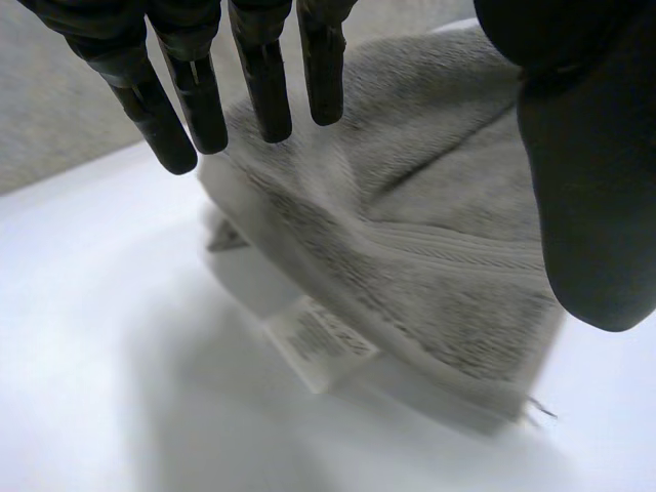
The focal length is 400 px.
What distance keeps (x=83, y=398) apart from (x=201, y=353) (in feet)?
0.266

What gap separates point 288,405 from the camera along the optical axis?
25.6 centimetres

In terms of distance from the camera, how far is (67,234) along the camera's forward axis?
417mm

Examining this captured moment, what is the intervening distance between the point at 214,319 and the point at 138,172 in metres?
0.302

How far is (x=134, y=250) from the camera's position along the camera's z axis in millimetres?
383

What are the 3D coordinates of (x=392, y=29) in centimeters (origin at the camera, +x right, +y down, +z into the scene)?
(14.0, -49.0, 88.8)

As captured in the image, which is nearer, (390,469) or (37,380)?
(390,469)

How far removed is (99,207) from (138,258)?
0.421 feet

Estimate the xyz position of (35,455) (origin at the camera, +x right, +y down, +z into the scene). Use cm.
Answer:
(-18.0, 12.7, 24.5)

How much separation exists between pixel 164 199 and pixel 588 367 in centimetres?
42.0

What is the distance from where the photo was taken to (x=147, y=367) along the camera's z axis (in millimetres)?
285

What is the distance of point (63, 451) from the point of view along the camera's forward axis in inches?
9.66

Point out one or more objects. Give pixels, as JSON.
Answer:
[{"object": "towel", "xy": [429, 236]}, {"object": "white care label", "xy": [317, 342]}]

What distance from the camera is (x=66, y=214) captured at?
45.4cm

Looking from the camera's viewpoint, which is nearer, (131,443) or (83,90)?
(131,443)

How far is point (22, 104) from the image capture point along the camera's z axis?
578 millimetres

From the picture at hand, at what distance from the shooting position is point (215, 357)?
0.288m

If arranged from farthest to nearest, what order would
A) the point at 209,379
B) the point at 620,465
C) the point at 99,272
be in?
the point at 99,272, the point at 209,379, the point at 620,465
